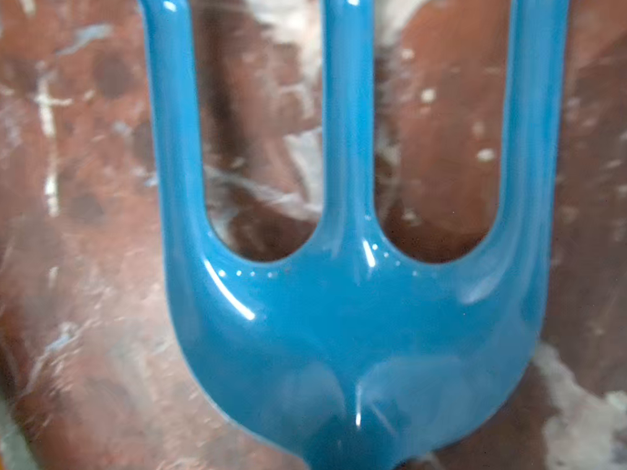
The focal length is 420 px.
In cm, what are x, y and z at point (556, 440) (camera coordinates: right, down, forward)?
(5.2, 4.1, 8.3)

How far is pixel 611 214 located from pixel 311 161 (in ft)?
0.187

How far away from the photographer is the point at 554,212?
2.95 inches

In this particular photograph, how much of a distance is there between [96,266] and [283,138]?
0.055 metres

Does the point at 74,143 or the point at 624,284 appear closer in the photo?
the point at 624,284

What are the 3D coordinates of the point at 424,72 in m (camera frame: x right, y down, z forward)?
(0.021, -0.028, 0.076)

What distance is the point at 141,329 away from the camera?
0.105 m

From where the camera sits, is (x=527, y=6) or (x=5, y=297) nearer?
(x=527, y=6)

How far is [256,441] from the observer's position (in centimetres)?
10.3

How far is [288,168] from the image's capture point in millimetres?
87

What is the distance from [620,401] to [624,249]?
0.098 feet

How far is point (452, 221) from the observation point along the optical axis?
3.15 inches

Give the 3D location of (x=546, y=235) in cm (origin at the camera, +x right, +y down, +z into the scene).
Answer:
(4.3, 0.0, 7.4)

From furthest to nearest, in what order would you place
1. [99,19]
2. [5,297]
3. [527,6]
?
1. [5,297]
2. [99,19]
3. [527,6]

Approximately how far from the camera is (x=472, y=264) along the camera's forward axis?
0.249ft

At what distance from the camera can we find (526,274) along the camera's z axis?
7.5 cm

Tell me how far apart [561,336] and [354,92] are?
6.0 centimetres

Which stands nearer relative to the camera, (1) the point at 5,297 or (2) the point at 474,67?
(2) the point at 474,67

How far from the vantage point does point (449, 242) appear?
0.081 metres

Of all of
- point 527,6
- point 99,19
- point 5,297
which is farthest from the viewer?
point 5,297

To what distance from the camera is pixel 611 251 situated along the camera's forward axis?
0.241 ft

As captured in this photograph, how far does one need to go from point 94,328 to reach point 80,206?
2.9 centimetres

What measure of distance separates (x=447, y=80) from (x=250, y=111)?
3.8 centimetres
